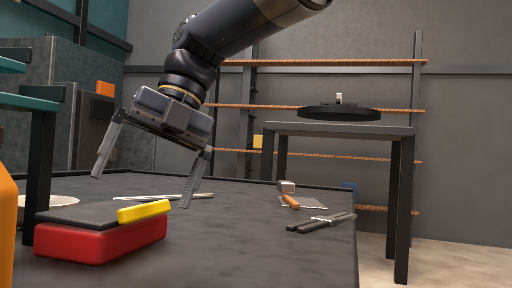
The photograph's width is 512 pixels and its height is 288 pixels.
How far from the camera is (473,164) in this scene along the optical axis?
463.4 cm

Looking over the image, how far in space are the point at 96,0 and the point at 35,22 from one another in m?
1.222

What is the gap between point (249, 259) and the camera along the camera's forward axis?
53.9 centimetres

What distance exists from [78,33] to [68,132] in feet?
6.347

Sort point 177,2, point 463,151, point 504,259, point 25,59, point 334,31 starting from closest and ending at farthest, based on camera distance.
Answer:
point 25,59
point 504,259
point 463,151
point 334,31
point 177,2

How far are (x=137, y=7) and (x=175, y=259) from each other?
6328mm

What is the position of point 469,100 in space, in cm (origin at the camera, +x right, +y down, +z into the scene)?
(280.0, -57.0, 467.5)

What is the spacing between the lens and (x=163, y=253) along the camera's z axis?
541mm

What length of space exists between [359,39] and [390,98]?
0.950 m

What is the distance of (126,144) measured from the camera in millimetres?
4690

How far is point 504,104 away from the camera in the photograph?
4569mm

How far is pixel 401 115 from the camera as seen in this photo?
4.883m

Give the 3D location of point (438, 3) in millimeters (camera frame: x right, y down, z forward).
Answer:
(2466, -1898, 4816)

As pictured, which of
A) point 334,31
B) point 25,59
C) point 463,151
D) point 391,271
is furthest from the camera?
point 334,31

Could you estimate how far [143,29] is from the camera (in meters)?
5.980

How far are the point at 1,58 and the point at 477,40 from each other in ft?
17.834

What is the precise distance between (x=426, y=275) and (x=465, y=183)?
1.986 meters

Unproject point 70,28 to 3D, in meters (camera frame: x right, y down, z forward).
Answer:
(-2.535, -1.578, 4.871)

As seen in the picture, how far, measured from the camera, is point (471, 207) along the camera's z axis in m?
4.622

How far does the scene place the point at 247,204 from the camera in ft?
3.592

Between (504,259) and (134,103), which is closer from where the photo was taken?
(134,103)

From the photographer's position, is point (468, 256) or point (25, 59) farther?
point (468, 256)

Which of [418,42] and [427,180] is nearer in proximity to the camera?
[418,42]
